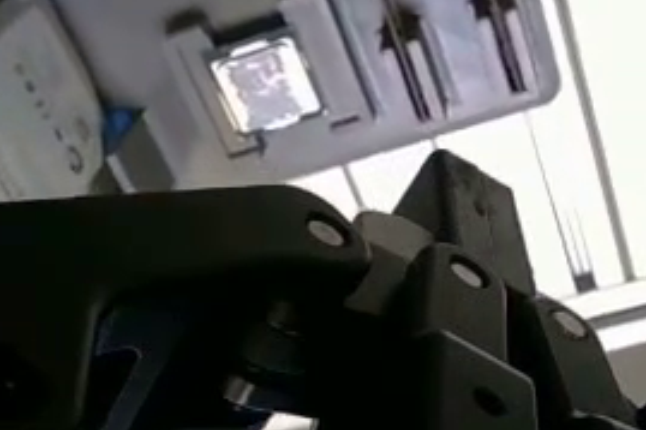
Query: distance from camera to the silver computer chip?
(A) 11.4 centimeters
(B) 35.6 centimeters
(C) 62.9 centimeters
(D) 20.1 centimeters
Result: B
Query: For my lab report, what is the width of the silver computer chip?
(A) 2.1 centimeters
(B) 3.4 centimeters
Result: B
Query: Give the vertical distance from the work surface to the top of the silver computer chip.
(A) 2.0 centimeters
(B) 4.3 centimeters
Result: A
